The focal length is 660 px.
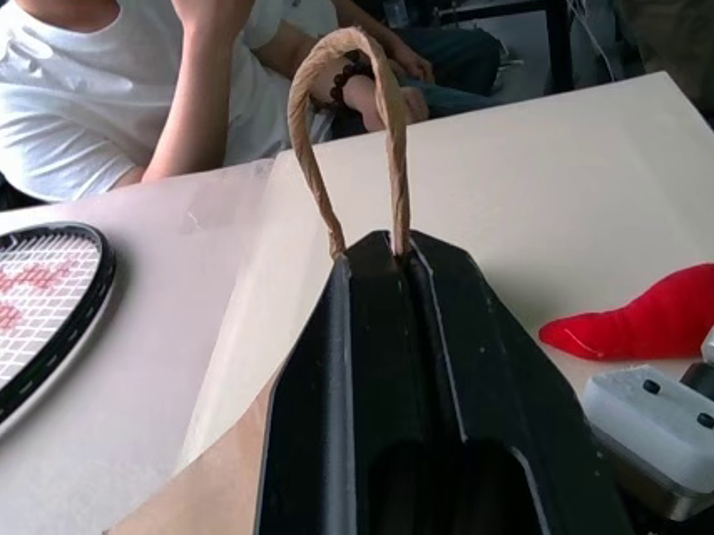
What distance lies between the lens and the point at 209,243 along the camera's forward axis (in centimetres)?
54.4

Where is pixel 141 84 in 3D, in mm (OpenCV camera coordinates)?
(-270, -230, 804)

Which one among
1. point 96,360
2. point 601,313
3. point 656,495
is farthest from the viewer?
point 96,360

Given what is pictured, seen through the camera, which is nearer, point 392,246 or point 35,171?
point 392,246

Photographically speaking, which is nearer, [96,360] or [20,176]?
[96,360]

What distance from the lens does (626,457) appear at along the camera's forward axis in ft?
0.683

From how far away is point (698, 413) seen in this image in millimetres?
212

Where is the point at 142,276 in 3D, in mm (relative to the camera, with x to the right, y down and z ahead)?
(-173, 7, 529)

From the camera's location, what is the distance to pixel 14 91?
743 mm

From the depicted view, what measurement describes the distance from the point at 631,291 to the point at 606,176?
0.123m

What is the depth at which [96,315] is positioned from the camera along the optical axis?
0.493 meters

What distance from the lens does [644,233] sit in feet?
1.359

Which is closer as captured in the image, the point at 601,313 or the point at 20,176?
the point at 601,313

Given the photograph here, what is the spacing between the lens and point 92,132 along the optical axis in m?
0.763

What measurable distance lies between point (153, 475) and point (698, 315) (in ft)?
0.976

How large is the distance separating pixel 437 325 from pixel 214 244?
0.487m

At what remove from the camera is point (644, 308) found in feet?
1.111

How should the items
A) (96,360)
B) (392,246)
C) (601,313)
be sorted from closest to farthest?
1. (392,246)
2. (601,313)
3. (96,360)

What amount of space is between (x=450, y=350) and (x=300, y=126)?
8.2cm

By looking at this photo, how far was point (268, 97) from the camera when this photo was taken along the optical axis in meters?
0.916

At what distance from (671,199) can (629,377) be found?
0.246 metres

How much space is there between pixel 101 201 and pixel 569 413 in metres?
0.675

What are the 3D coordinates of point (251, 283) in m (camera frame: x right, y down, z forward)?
(-0.078, 0.011, 0.489)
